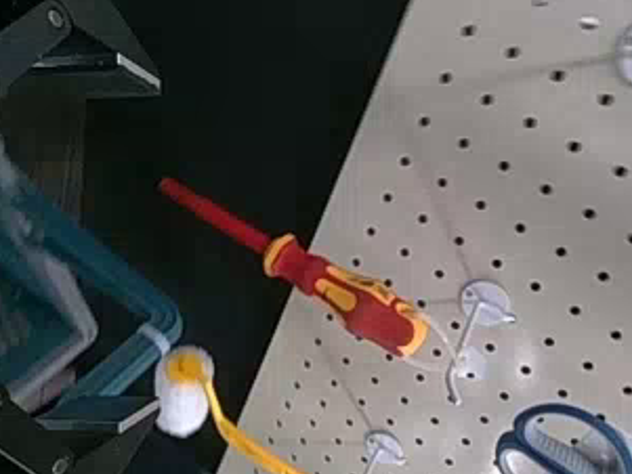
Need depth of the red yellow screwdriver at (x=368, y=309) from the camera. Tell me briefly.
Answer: Estimated at 0.241 m.
